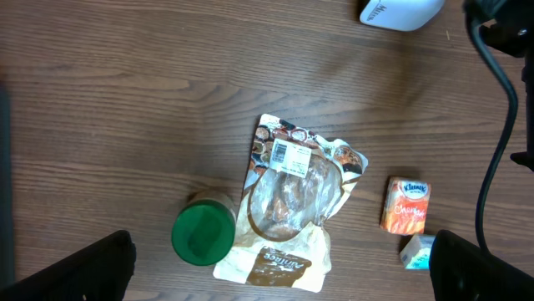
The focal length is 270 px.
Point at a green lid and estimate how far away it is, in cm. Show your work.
Position in the image: (204, 224)
Endpoints: (176, 219), (231, 246)
Apparent size = √((231 − 176)² + (246 − 219)²) = 61 px
Real size ≈ 6.3 cm
Distance = focal length × real size / apparent size = 270 × 6.3 / 61 = 27.9 cm
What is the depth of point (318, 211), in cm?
34.9
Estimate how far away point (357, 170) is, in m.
0.356
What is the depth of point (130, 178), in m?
0.353
